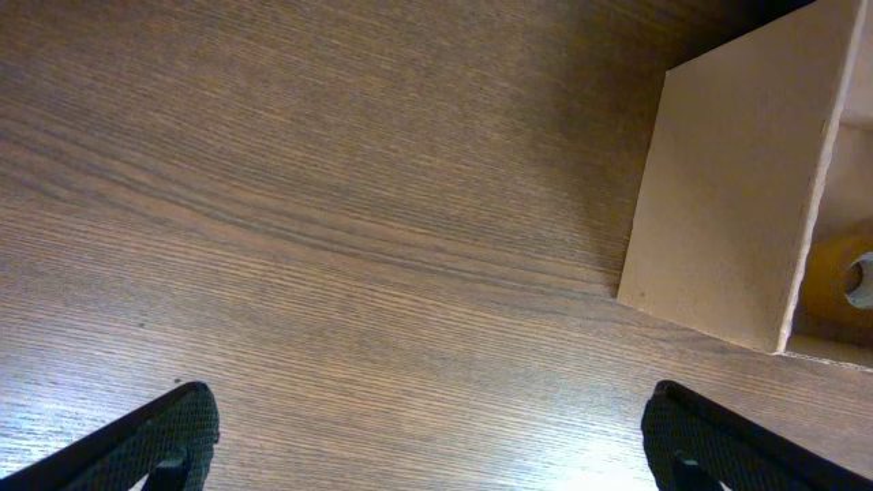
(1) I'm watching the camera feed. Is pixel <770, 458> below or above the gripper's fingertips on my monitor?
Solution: below
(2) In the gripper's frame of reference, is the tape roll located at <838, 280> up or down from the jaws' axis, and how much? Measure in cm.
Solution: down 6.0 centimetres
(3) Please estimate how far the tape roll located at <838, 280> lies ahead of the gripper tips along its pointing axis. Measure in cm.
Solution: 15.4 centimetres
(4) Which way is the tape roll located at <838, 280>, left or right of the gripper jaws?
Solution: right
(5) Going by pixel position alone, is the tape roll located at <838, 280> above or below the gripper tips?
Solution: above
